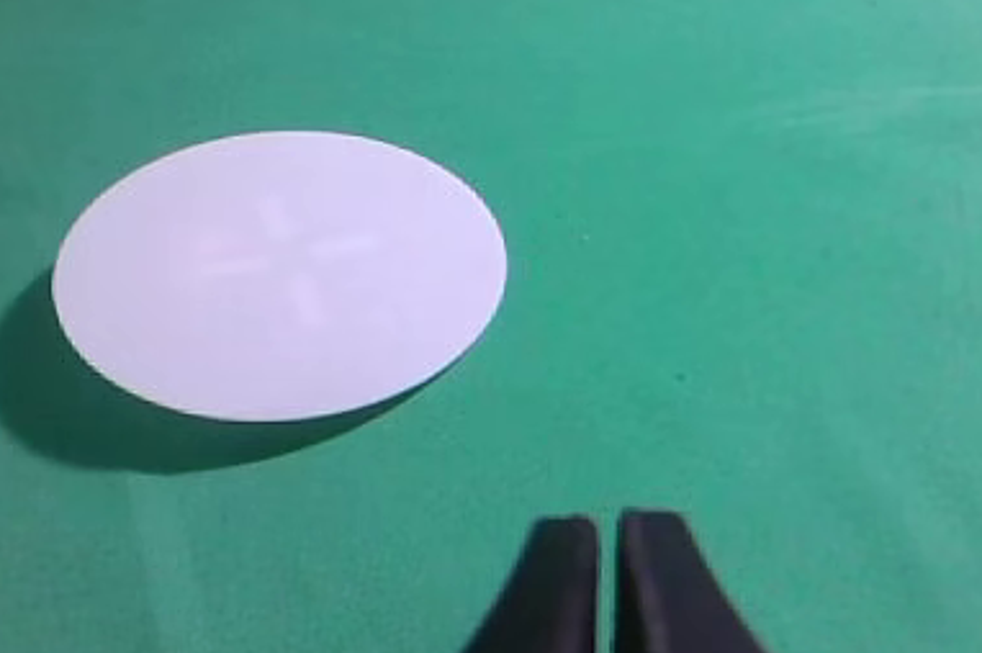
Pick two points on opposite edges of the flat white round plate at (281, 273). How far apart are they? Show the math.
Real span ≈ 11.7 cm
Edge pixels: (52, 276), (505, 276)
Apparent span = 505 - 52 = 453 px
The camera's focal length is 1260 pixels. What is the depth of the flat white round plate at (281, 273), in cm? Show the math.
Distance from the camera = focal length × real span / apparent span = 1260 × 11.7 / 453 = 32.5 cm
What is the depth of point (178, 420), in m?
0.307
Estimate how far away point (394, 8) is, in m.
0.462
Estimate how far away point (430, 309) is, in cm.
32.8
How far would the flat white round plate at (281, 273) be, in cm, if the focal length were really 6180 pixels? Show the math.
Distance from the camera = focal length × real span / apparent span = 6180 × 11.7 / 453 = 159.6 cm
